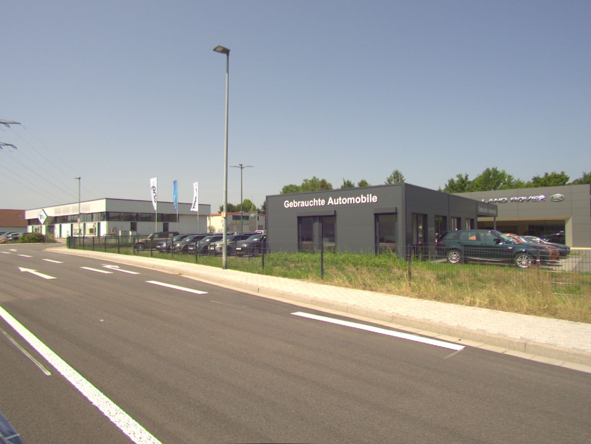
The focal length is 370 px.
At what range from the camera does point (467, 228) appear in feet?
91.5

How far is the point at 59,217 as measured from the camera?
71.3 m

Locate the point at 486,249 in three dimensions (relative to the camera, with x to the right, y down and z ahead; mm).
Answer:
(8998, 1256, 17995)

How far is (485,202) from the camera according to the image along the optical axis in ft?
151

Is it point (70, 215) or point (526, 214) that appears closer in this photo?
point (526, 214)

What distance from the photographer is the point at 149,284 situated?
11.5 meters

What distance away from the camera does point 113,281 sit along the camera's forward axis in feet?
38.6

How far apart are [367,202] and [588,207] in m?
33.0

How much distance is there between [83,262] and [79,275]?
849 centimetres

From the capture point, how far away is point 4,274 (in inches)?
532

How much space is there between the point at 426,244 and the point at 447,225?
150 inches

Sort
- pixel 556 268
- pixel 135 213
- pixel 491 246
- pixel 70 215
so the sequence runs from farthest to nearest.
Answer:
pixel 70 215
pixel 135 213
pixel 556 268
pixel 491 246

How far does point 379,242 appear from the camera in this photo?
65.6 feet

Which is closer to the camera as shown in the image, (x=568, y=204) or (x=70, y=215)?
(x=568, y=204)

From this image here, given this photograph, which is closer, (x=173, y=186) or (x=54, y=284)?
(x=54, y=284)

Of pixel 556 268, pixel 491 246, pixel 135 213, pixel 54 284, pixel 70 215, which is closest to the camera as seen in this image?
pixel 54 284

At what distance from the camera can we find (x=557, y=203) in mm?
41609

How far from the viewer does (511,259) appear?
17370mm

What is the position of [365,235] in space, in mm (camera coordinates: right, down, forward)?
(3786, 735, 20316)

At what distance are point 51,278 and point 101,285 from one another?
2847mm

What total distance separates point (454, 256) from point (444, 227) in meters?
5.74

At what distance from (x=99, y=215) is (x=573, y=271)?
204 ft

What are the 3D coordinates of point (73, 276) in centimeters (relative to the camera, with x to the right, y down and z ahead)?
(-819, 197, 1315)
